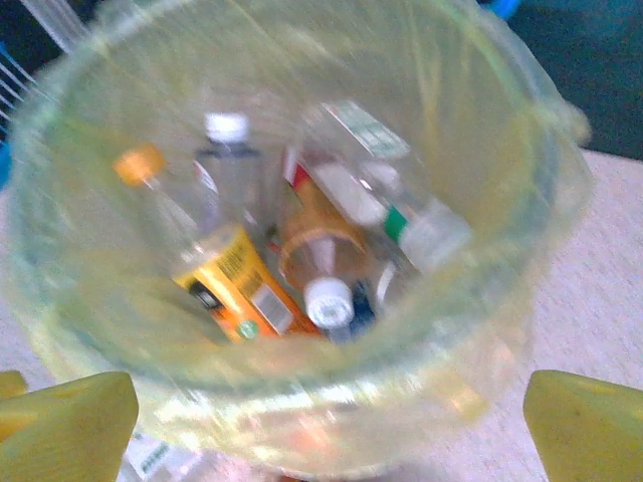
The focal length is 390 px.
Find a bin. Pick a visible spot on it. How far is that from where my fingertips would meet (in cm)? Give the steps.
Where the fingertips would meet: at (328, 391), depth ≈ 9.3 cm
Bin: at (438, 69), depth ≈ 23.1 cm
Forward = object depth - fingertip depth = 23.1 - 9.3 = 13.8 cm
Right of the fingertips ≈ 6.7 cm
Down from the fingertips ≈ -13.8 cm
Total distance = √(forward² + right² + down²) = √(13.8² + 6.7² + (-13.8)²) = 20.6 cm
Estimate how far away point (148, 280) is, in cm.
24.8
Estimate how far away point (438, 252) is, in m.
0.218
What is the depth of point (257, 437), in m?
0.143
